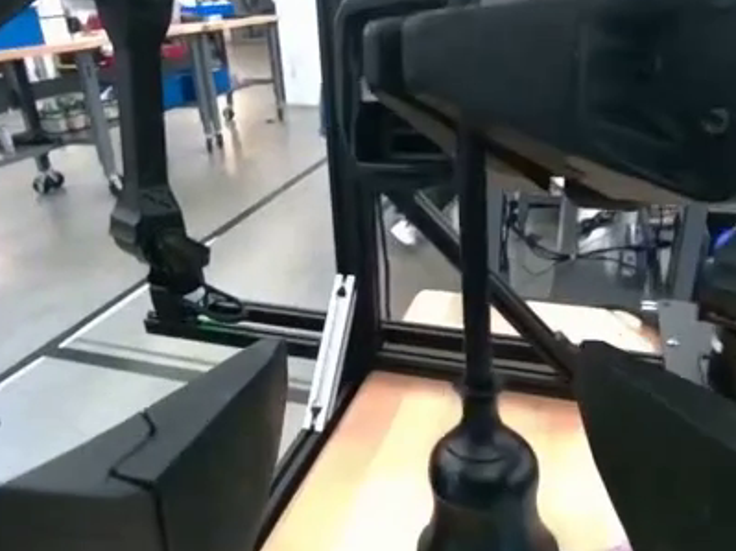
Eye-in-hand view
Distance of the spot at pixel [264, 190] from camera < 60 in?
Answer: No
between the spot at pixel [220, 424] and the spot at pixel [222, 203] which is further from camera
Answer: The spot at pixel [222, 203]
Depth reading at the spot at pixel [417, 83]?
Answer: 4.4 in
How much farther from the viewer is the spot at pixel [225, 74] than the spot at pixel [463, 67]?
Answer: 196.1 in
What distance is the spot at pixel [692, 539] from the camera at?
Answer: 2.9 in
